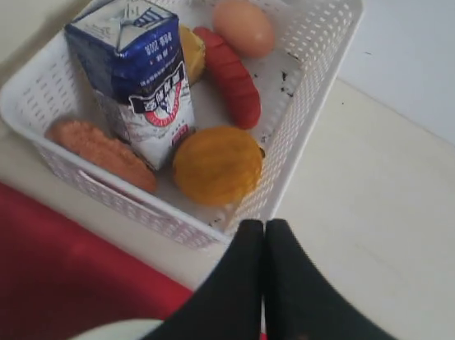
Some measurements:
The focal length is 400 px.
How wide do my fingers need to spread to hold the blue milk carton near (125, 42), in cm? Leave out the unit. 5.6
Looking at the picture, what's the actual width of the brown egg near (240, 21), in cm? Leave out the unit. 3.8
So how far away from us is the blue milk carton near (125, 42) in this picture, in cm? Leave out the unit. 20.2
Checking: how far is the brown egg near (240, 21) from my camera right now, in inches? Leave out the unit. 12.8
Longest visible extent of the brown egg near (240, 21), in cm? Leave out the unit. 5.7
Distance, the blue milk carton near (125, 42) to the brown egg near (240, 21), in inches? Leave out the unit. 5.5
